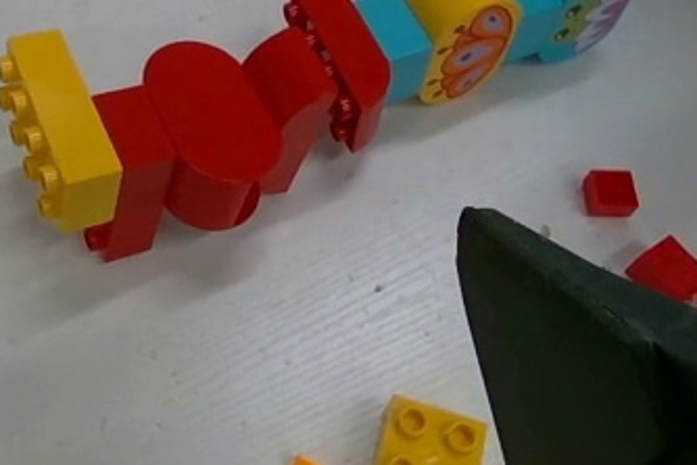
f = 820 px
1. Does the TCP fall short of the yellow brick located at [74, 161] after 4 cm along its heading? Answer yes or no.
Yes
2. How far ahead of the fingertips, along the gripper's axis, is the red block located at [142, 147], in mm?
83
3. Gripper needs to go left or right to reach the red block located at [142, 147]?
left
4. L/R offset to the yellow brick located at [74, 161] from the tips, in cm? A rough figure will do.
left 5
